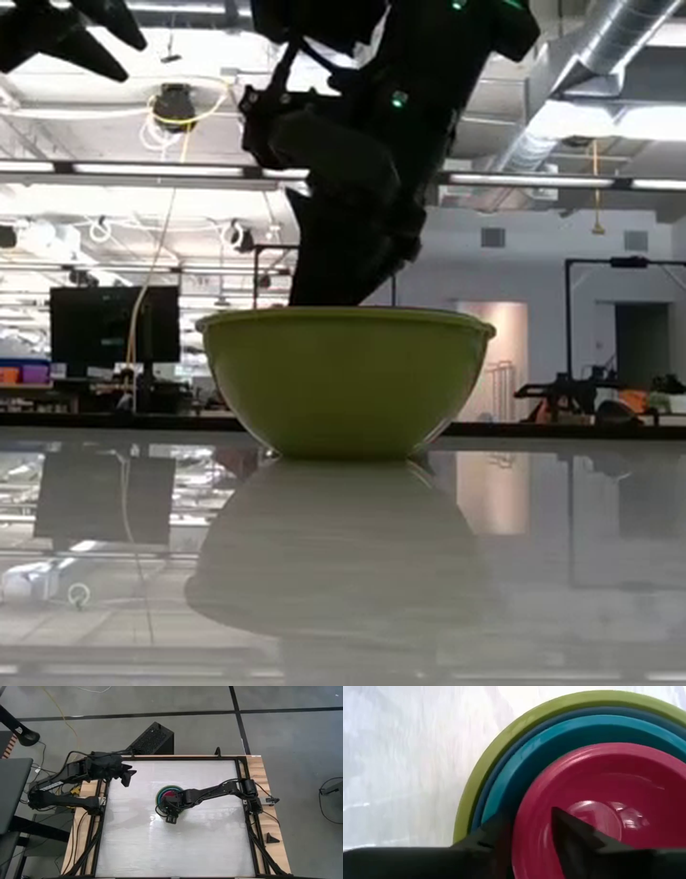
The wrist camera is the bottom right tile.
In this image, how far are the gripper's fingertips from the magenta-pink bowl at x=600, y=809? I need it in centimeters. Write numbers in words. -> Five centimetres.
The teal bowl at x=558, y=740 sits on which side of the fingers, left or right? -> Right.
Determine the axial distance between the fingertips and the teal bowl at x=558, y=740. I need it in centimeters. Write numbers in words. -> One centimetre.
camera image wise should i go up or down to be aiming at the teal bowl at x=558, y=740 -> Up.
